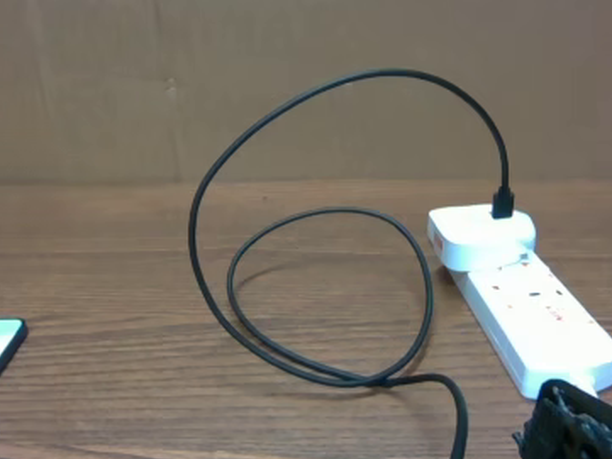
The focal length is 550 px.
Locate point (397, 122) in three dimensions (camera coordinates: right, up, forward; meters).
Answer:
(0.097, 0.115, 0.596)

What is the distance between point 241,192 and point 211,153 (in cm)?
6.2

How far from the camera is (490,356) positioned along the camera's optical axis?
371mm

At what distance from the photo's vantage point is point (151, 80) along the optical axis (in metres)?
0.585

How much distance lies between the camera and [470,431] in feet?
1.044

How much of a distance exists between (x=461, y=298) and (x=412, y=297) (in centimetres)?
3.6

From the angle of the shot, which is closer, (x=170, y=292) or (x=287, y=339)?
(x=287, y=339)

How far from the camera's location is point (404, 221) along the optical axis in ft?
1.767

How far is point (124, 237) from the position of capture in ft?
1.714

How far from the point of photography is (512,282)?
15.65 inches

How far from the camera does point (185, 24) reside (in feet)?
1.822

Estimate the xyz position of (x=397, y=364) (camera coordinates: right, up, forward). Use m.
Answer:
(0.056, -0.084, 0.353)

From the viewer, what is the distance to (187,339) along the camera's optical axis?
38.9cm

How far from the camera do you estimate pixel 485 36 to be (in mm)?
550

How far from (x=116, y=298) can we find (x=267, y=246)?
14.1 cm

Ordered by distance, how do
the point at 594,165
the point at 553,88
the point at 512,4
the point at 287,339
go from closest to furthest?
the point at 287,339 < the point at 512,4 < the point at 553,88 < the point at 594,165

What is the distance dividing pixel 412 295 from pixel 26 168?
1.600 ft

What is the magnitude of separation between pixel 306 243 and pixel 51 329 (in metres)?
0.226

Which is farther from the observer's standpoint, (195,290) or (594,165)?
(594,165)

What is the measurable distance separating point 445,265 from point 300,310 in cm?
13.2

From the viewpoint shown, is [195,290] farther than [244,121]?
No

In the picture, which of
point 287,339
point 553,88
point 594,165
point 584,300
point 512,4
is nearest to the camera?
point 287,339

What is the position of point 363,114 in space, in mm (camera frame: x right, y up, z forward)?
(61, 124, 593)
